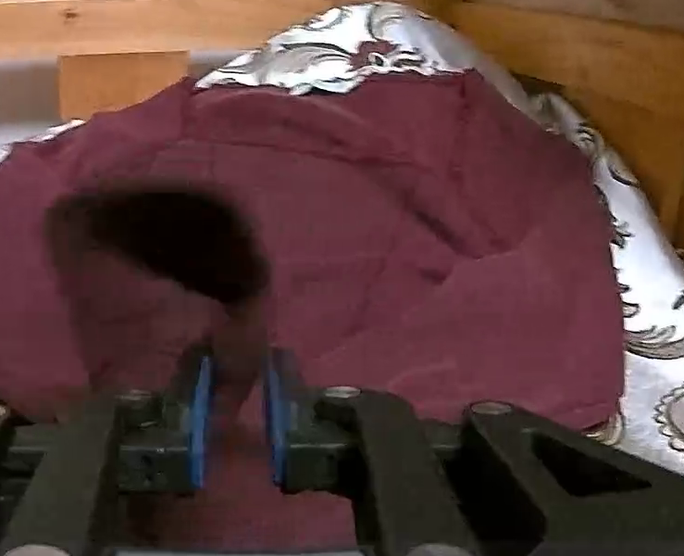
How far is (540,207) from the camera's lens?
429 mm

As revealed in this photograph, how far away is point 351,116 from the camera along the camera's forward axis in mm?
454

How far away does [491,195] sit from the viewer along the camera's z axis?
0.435 meters

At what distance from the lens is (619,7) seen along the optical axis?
18.50 inches

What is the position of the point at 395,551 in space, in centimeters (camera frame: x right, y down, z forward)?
(0.6, 2.6, 6.2)

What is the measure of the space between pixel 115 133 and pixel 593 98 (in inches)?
14.30

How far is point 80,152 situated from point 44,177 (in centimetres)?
3.7

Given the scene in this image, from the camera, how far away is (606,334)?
0.331 metres

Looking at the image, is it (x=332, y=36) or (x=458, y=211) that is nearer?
(x=458, y=211)

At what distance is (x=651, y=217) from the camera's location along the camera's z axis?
40.9 centimetres

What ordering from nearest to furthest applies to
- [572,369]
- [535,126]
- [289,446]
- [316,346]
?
1. [289,446]
2. [572,369]
3. [316,346]
4. [535,126]

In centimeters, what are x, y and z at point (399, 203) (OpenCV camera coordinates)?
(3.6, -4.5, 42.2)

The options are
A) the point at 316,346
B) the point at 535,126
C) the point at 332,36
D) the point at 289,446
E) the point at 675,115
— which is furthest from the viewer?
the point at 332,36

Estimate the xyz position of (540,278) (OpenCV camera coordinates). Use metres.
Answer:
(0.110, 0.002, 0.370)

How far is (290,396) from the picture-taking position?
10.9cm

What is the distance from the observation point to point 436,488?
7.4 cm

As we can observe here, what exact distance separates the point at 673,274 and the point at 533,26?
267mm

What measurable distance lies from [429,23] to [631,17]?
0.166 m

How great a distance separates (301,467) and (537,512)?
1.44 inches

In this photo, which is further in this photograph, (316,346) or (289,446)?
(316,346)

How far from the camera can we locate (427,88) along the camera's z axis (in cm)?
48.1

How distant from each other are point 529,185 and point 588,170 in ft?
0.156

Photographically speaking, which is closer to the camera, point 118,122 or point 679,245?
point 679,245
